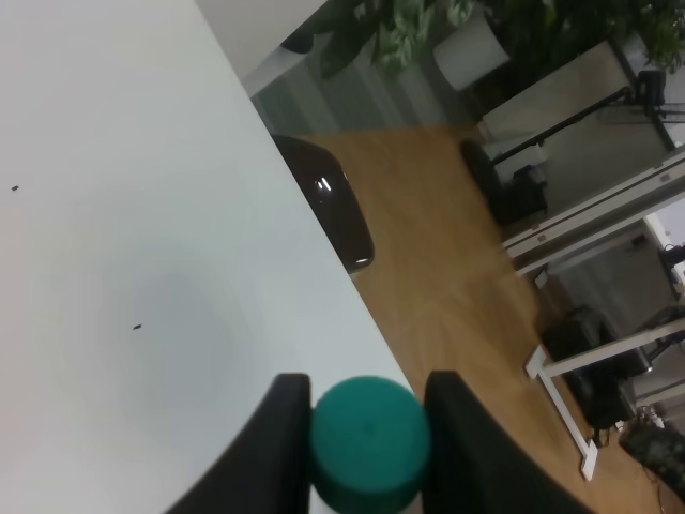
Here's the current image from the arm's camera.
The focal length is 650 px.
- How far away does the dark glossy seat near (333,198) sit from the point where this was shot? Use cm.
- In this image, the depth of the dark glossy seat near (333,198) is roughly 121.0 centimetres.
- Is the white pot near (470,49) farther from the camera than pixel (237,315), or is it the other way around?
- Of the white pot near (470,49) and pixel (237,315), the one sitting further away is the white pot near (470,49).
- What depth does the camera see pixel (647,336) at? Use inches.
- From the lens, pixel (647,336) is about 112.4 inches away.
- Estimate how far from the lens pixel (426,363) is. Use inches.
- Relative to the camera, pixel (426,363) sits at a depth of 89.2 inches.
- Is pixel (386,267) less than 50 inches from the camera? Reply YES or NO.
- NO.
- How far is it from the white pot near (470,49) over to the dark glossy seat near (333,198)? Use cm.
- The distance of the white pot near (470,49) from the dark glossy seat near (333,198) is about 285.1 centimetres.
